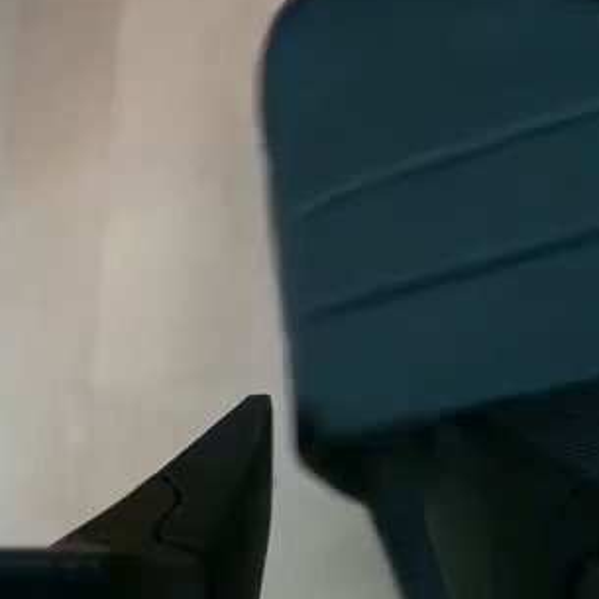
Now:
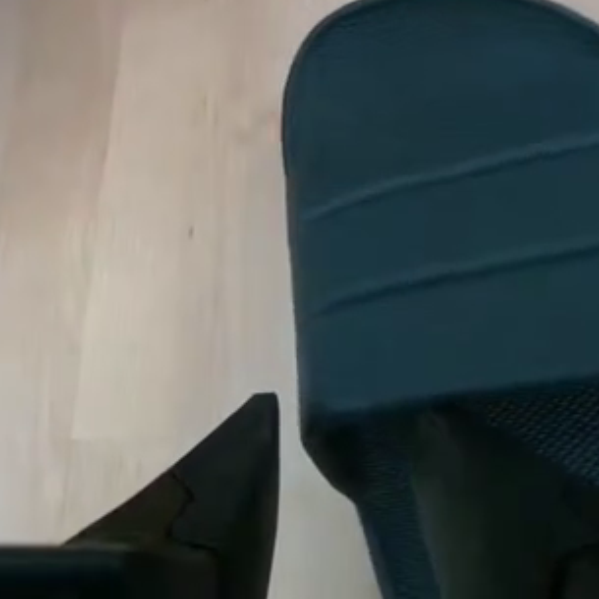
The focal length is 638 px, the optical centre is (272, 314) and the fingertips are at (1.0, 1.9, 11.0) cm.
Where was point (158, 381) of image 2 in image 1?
[177, 327]
